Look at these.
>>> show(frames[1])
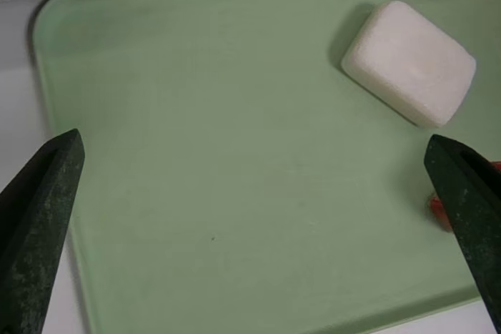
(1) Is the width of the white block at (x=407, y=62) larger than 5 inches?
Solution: No
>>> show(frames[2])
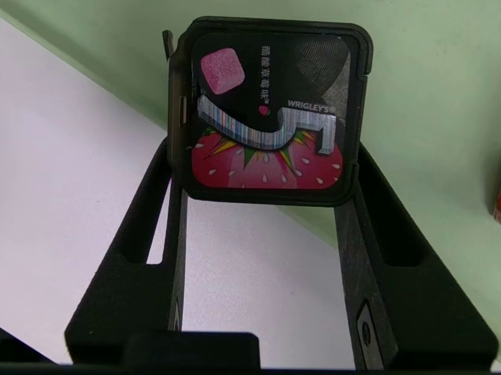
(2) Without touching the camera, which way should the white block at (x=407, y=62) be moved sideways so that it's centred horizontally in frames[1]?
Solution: left
